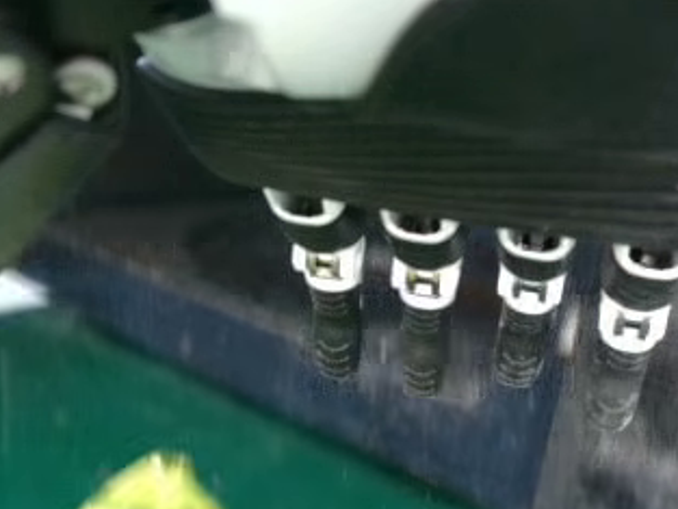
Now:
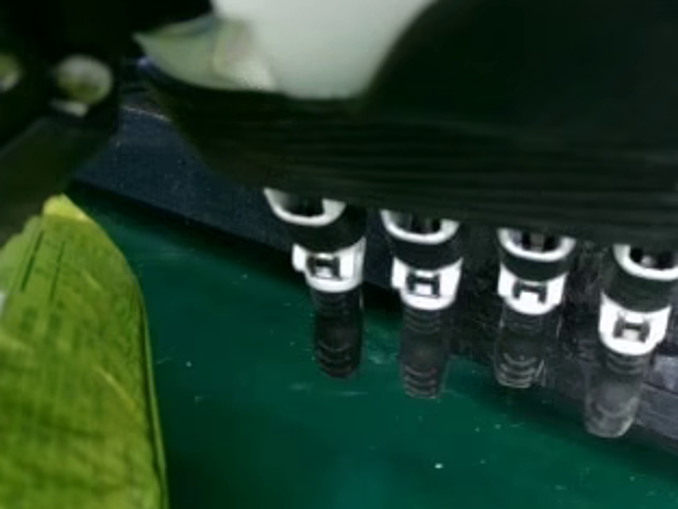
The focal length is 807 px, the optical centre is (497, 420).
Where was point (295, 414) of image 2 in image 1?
out of view
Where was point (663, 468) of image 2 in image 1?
out of view
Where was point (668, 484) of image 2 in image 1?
out of view
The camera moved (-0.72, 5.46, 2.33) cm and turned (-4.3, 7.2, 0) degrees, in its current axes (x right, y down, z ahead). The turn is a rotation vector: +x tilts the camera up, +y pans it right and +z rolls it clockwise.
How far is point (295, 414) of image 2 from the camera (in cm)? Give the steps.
Match in image 1: out of view, so can't triangulate
Depth ≈ 20.6 cm
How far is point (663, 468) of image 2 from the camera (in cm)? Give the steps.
Match in image 1: out of view, so can't triangulate
Depth ≈ 22.9 cm
